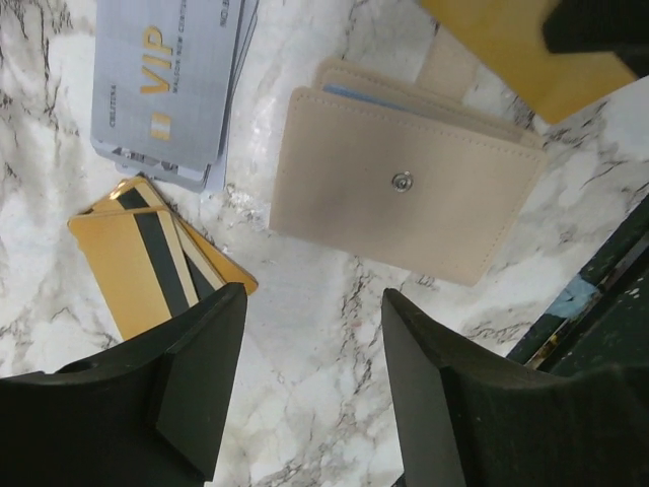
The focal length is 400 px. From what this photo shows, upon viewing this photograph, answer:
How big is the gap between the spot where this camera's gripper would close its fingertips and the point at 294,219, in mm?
44

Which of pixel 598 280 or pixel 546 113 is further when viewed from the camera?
pixel 598 280

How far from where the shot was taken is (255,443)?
0.926ft

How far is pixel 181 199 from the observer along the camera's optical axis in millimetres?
200

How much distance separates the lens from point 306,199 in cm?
17.2

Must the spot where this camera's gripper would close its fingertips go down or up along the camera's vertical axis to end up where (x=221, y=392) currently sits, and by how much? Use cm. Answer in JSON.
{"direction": "down", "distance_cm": 2.4}

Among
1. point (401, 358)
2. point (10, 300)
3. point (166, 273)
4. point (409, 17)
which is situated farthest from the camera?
point (10, 300)

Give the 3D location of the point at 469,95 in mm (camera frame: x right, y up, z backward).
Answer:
(62, 66, -171)

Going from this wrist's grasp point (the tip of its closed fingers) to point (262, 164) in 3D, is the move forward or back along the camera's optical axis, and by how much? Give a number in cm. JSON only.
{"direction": "forward", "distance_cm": 4.0}

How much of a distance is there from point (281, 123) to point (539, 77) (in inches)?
4.31

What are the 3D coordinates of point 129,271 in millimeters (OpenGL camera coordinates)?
(-107, -12, -213)

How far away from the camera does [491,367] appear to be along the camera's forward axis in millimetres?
75

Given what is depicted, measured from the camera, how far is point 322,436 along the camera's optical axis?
0.903 ft

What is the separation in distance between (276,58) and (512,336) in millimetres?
194

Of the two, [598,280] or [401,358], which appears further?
[598,280]

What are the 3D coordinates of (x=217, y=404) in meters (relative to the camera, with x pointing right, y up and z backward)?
(-0.032, -0.045, -0.114)

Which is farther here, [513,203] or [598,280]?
[598,280]

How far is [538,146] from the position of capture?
179 millimetres

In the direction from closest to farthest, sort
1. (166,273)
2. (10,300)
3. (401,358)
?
(401,358)
(166,273)
(10,300)

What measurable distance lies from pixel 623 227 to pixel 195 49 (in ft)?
0.717

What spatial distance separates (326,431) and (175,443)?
0.209m

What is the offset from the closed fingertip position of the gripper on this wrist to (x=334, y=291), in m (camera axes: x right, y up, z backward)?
(0.010, -0.005, -0.071)

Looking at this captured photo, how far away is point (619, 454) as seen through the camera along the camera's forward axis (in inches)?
1.29

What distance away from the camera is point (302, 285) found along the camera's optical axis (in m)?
0.219

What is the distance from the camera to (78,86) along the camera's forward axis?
17.7 centimetres

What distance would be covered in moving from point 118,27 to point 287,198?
0.097m

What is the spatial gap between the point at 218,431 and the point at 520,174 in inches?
5.81
